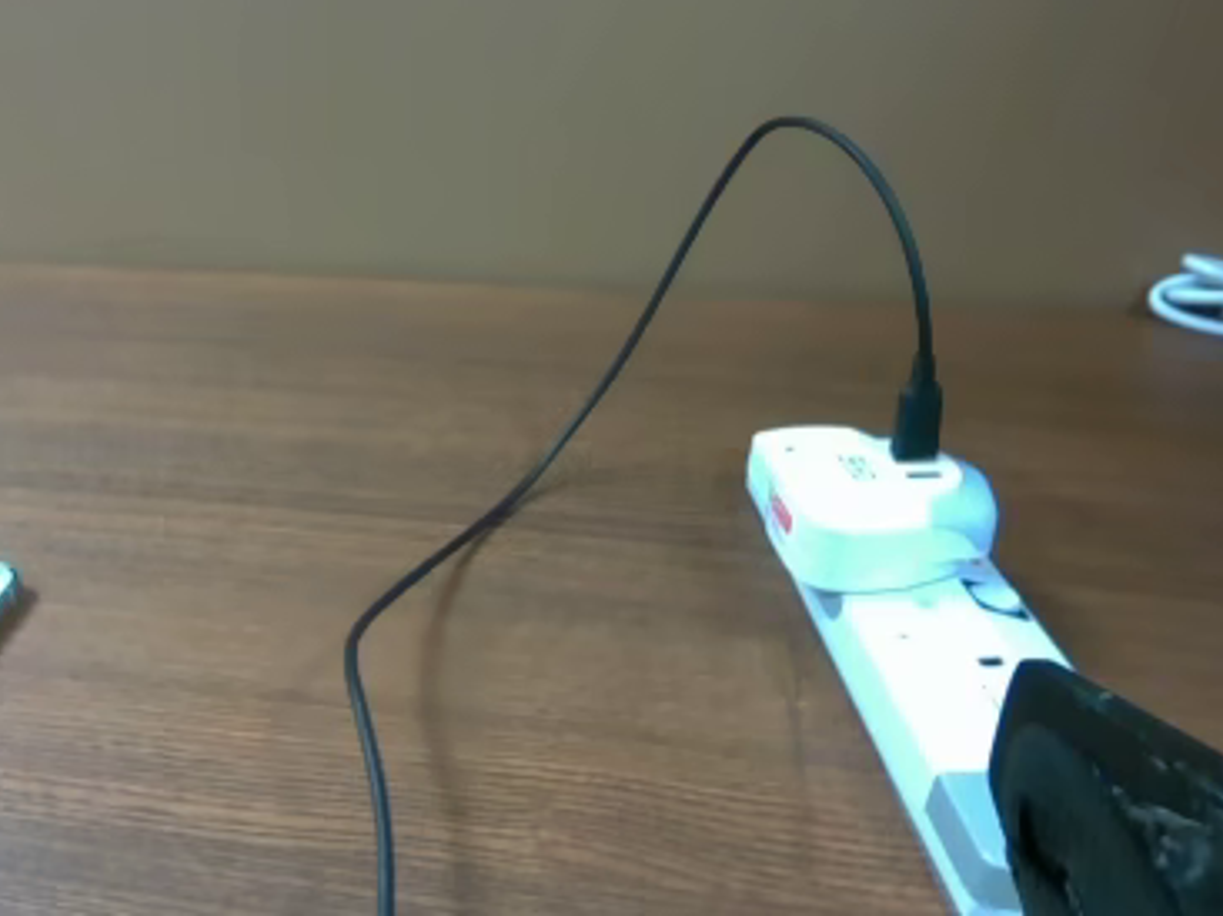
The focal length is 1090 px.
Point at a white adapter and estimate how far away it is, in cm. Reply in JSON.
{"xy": [880, 526], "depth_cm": 34.6}
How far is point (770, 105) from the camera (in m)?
0.595
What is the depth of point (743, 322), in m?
0.601
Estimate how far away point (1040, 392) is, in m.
0.532
